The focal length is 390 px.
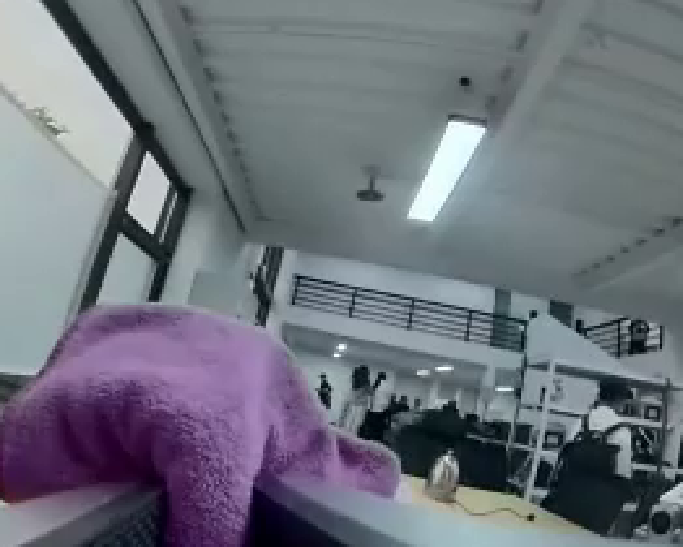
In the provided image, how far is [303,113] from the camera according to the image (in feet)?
8.721

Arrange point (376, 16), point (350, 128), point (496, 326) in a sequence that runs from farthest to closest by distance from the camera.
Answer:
point (496, 326)
point (350, 128)
point (376, 16)

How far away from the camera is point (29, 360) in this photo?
1.626 meters

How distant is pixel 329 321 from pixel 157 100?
13.217 feet

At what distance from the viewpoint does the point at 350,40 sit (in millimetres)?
2009

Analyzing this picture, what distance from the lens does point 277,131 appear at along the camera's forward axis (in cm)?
288.9

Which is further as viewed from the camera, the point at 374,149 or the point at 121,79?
the point at 374,149

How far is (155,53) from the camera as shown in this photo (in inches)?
71.80

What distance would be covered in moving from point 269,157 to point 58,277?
6.646ft

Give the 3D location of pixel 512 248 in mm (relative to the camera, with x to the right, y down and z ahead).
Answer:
(1731, -246, 4115)

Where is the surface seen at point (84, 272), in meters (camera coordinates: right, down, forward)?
(-1.513, -0.012, 2.010)

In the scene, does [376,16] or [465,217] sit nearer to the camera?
[376,16]

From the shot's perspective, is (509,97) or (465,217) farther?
(465,217)

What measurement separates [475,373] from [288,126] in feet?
16.848

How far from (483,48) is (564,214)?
1873mm

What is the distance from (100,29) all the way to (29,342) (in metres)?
1.733

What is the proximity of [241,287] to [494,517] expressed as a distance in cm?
231.9

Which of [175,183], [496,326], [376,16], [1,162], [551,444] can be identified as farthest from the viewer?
[496,326]

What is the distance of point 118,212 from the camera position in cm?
218.8

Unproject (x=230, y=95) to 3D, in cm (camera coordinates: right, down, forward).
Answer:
(-70.3, -125.0, 252.3)

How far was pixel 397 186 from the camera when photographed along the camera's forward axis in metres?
3.403

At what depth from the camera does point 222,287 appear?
305.3cm

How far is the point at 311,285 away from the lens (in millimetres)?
5775
